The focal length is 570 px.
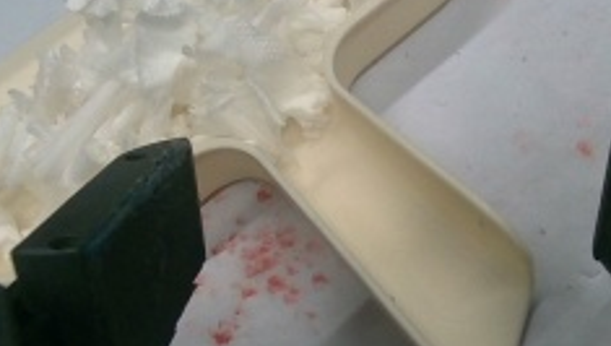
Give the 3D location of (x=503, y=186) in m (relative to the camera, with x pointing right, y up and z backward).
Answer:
(0.046, -0.003, -0.126)

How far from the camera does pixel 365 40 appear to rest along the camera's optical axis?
0.483ft

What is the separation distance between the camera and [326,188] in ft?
0.462

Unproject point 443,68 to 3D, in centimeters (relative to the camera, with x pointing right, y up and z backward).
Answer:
(3.6, 2.7, -14.7)

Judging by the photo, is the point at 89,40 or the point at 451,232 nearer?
the point at 451,232

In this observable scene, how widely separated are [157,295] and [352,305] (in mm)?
52

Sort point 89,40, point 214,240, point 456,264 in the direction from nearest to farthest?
1. point 456,264
2. point 214,240
3. point 89,40

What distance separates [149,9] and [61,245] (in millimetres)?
97

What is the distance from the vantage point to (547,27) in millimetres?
143

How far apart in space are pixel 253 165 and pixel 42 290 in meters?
0.070

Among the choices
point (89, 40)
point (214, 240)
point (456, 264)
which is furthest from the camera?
point (89, 40)

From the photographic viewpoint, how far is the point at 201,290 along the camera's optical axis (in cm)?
13.9

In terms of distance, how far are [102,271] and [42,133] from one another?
0.101 meters

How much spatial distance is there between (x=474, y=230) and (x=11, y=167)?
122mm

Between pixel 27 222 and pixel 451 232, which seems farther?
pixel 27 222

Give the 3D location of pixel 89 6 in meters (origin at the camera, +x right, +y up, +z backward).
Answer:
(-0.057, 0.045, -0.163)

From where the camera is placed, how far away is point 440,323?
11.5cm

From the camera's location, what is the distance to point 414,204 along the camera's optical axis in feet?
0.429

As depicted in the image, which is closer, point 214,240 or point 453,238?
point 453,238

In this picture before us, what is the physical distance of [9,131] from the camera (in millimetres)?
162

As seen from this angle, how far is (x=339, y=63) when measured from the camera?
0.145m

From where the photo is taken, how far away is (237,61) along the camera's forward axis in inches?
5.56
